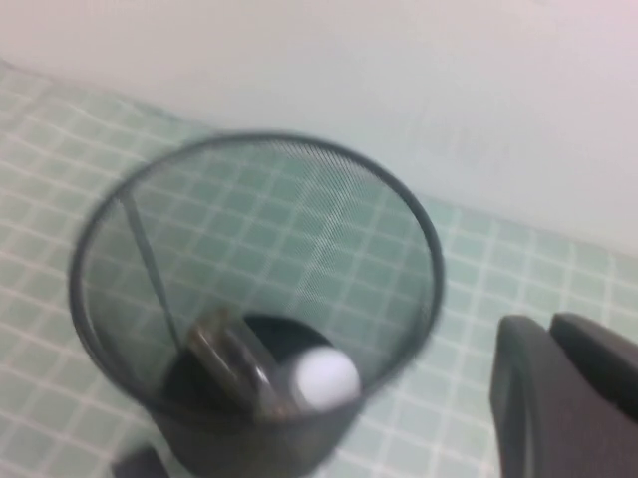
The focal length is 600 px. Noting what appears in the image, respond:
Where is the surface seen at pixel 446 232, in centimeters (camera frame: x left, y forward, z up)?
(-16.1, 75.6, 2.5)

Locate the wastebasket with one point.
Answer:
(109, 330)

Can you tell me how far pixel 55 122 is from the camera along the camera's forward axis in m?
0.850

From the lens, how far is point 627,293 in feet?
2.319

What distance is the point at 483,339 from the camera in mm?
665

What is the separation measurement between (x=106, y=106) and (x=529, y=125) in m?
0.587

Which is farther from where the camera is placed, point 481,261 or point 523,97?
point 481,261

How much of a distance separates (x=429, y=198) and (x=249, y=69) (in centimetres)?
26.8

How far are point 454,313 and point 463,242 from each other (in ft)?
0.345

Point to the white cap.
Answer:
(322, 378)

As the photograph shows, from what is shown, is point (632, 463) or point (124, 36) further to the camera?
point (124, 36)

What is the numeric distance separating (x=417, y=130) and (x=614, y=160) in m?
0.202

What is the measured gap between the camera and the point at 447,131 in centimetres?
66.1

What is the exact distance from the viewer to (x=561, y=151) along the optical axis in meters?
0.627

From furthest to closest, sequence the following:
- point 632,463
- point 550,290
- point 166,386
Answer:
1. point 550,290
2. point 166,386
3. point 632,463

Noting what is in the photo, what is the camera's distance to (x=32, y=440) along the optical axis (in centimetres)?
56.4

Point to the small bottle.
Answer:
[223,344]

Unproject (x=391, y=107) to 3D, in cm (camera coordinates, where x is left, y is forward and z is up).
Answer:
(-8.1, 66.2, 15.9)

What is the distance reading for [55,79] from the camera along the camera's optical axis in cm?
87.8

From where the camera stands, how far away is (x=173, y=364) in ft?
1.948
